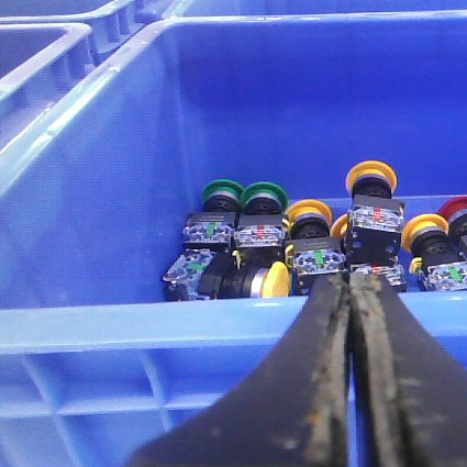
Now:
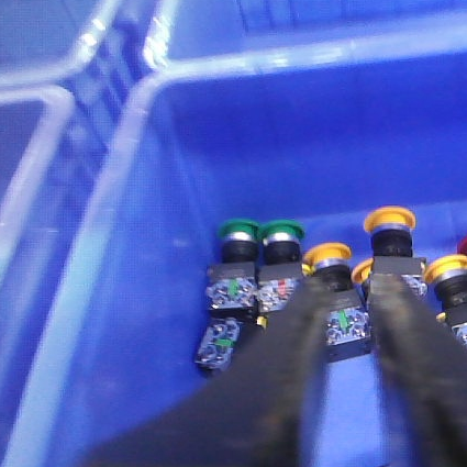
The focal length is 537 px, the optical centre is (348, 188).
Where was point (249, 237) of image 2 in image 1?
[233, 196]
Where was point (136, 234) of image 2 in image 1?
[131, 115]
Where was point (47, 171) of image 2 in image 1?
[57, 67]
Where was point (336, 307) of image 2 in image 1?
[313, 247]
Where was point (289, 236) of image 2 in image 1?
[272, 196]
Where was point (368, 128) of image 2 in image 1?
[357, 95]
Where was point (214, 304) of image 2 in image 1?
[190, 240]
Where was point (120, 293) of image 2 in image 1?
[107, 144]
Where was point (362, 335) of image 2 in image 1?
[336, 270]
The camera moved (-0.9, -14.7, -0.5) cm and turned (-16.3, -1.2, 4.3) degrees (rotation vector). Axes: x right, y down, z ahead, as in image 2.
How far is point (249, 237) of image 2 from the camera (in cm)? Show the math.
Match in image 1: (233, 196)
Lens distortion: small
Without the rotation = (233, 196) rotated by (16.3, 1.2, -4.3) degrees = (236, 49)
Shift in y = 49 - 237 = -188 px
Pixels from centre = 49 - 188 = -139 px
Depth = (focal length * move down - pixels from centre * move ahead) / shift = (537 * (-14.7) - (-139) * (-0.5)) / (-188) = (-7893.9 - 69.5) / (-188) = -7963.4 / (-188) = 42.4 cm
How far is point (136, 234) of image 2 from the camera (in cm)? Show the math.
Match in image 1: (131, 115)
Lens distortion: small
Without the rotation = (131, 115) rotated by (16.3, 1.2, -4.3) degrees = (116, -32)
Shift in y = -32 - 234 = -266 px
Pixels from centre = -32 - 188 = -220 px
Depth = (focal length * move down - pixels from centre * move ahead) / shift = (537 * (-14.7) - (-220) * (-0.5)) / (-266) = (-7893.9 - 110) / (-266) = -8003.9 / (-266) = 30.1 cm
